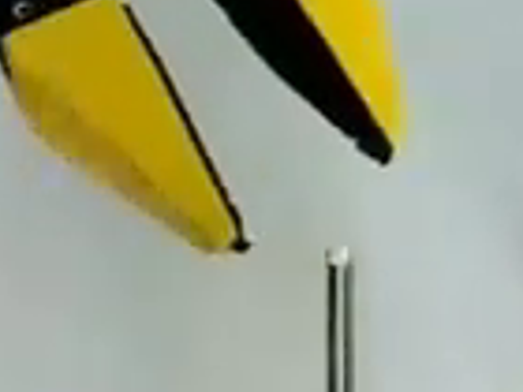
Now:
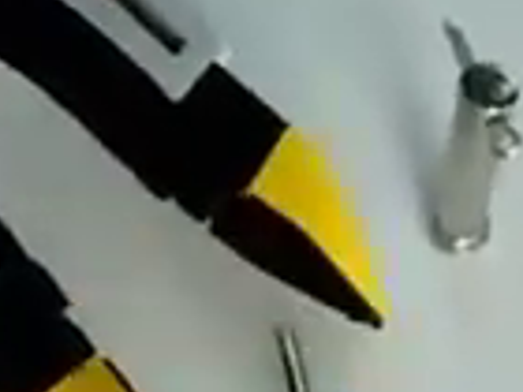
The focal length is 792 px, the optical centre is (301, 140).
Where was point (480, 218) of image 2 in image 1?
out of view
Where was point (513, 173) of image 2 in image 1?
out of view
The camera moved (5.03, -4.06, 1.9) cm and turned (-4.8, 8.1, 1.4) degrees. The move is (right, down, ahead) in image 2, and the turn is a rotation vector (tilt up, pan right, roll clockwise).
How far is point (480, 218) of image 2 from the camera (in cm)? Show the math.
Same point in image 1: out of view, so can't triangulate
Depth by eye ≈ 20.1 cm
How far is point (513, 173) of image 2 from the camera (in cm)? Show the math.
Same point in image 1: out of view, so can't triangulate
Depth by eye ≈ 22.8 cm
